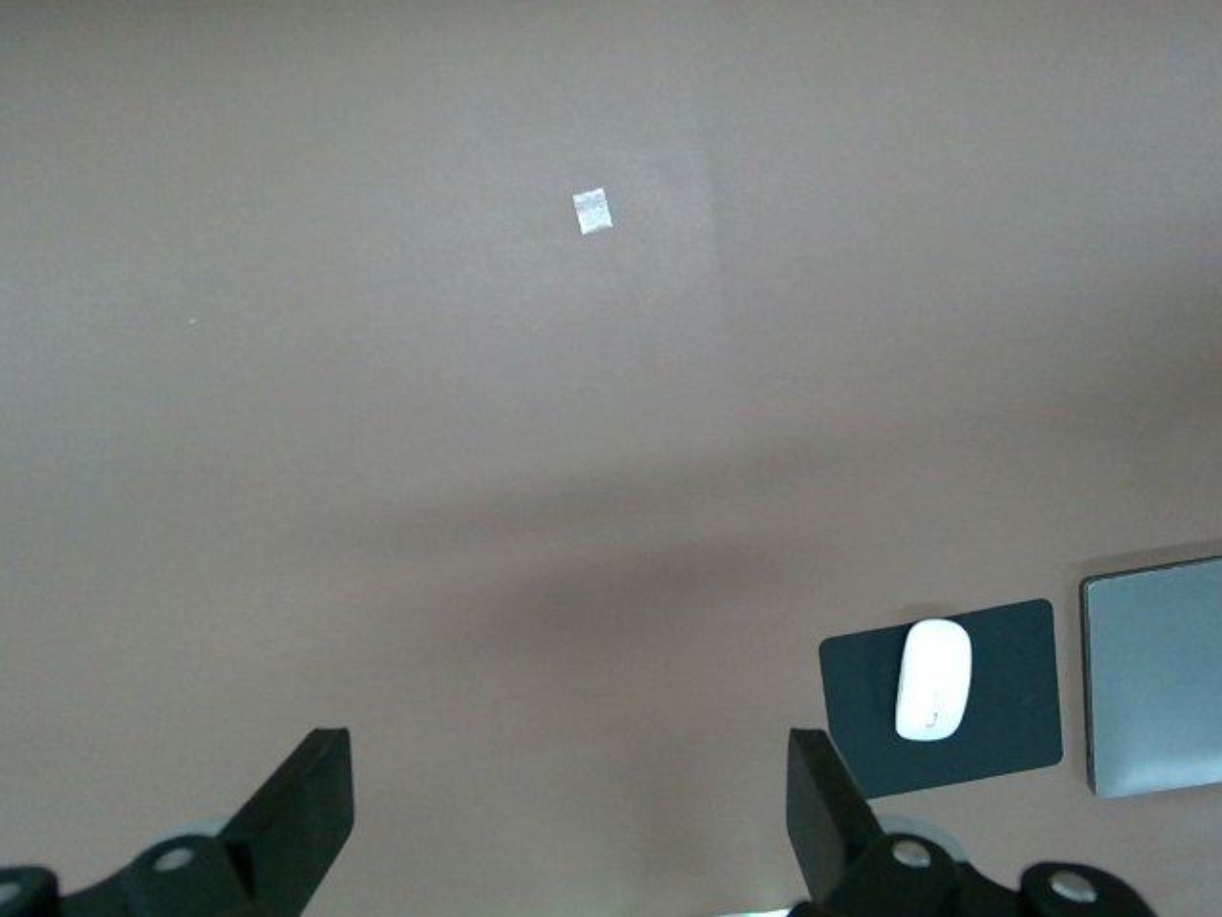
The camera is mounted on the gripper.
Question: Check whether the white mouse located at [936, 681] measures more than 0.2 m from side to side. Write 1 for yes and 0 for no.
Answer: 0

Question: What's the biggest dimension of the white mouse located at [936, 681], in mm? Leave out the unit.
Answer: 110

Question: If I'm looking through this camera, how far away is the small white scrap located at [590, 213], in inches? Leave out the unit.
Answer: 22.4

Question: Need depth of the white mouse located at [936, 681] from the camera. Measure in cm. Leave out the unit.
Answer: 63.2

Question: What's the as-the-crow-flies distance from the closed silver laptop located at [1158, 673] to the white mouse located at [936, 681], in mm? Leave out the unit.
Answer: 205

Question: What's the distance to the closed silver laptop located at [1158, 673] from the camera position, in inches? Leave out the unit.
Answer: 25.6

